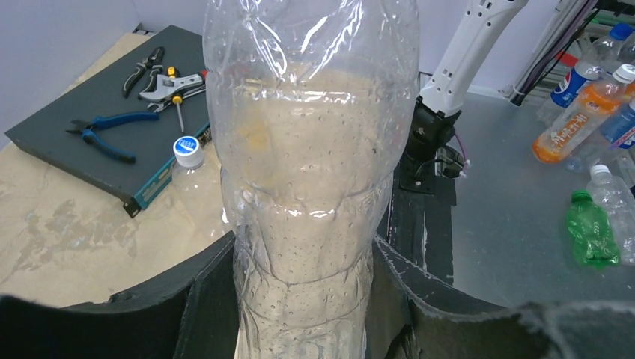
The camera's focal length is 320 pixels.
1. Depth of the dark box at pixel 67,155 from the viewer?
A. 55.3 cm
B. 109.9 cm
A
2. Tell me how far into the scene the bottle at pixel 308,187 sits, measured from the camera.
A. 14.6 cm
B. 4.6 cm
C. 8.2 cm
C
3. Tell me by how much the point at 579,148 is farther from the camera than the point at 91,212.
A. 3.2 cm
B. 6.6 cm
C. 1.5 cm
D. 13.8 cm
D
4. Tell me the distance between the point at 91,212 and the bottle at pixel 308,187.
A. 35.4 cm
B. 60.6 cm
B
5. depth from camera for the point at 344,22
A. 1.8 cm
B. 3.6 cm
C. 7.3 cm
C
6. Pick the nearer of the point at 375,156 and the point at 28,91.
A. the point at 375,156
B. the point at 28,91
A
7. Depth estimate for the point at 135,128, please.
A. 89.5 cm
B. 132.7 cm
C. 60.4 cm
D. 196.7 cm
C
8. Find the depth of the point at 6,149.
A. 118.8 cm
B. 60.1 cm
B
